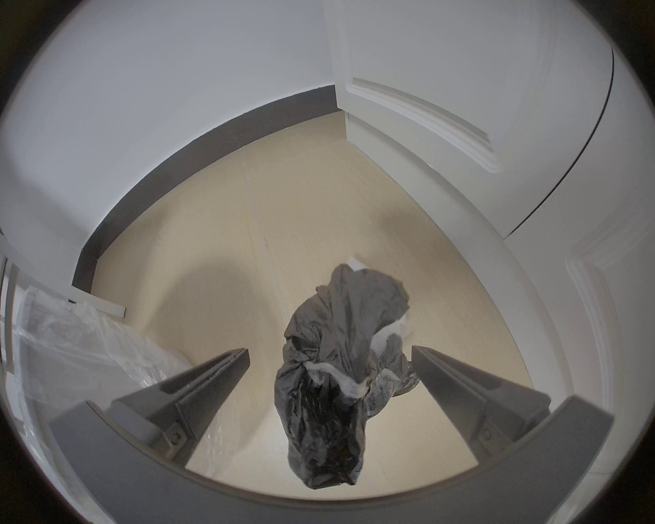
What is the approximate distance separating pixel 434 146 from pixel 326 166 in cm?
23.4

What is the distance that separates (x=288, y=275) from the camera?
0.823 ft

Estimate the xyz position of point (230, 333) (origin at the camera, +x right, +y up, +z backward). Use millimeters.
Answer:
(-139, -101, -225)

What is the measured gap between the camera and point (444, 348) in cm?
18.1

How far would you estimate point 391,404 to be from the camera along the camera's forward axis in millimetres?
165

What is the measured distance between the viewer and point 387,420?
6.14 inches

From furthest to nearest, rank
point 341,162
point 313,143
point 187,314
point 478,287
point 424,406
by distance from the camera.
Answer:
1. point 313,143
2. point 341,162
3. point 187,314
4. point 478,287
5. point 424,406

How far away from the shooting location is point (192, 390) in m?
0.04

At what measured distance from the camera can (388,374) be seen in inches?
3.94

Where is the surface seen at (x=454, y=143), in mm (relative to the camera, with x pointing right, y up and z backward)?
(133, 124, -136)

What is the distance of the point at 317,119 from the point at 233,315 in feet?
1.95

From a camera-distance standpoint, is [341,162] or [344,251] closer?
[344,251]

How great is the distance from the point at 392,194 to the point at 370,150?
11.6cm

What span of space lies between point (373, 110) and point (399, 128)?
65 mm

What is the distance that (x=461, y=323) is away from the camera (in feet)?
0.62

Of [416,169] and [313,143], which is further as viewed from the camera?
[313,143]

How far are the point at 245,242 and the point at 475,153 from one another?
0.34m

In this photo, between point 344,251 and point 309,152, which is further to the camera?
point 309,152

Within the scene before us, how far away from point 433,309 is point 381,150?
0.926 ft

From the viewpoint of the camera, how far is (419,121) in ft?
0.53

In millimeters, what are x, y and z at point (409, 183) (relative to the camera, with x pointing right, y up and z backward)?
(138, 133, -264)

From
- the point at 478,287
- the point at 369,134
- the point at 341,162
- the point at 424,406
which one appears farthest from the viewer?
the point at 341,162

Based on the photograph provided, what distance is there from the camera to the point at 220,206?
0.34m
